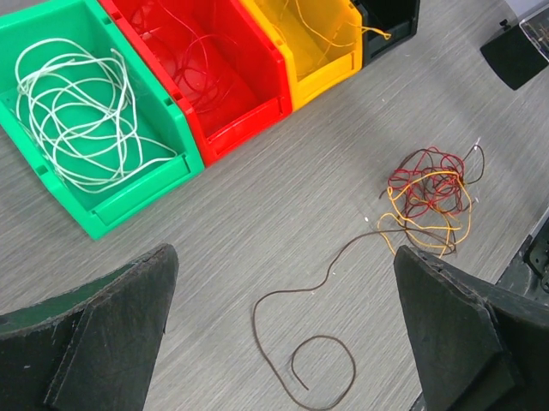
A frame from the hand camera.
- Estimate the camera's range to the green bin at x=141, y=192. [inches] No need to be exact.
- Roughly 14 in from the viewpoint.
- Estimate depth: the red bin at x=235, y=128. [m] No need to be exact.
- The depth is 0.38 m.
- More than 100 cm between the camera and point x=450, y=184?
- No
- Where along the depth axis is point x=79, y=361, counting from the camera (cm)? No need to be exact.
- 8 cm or so.
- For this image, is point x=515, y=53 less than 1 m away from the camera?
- Yes
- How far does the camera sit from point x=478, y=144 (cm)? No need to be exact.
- Somewhere near 54 cm.
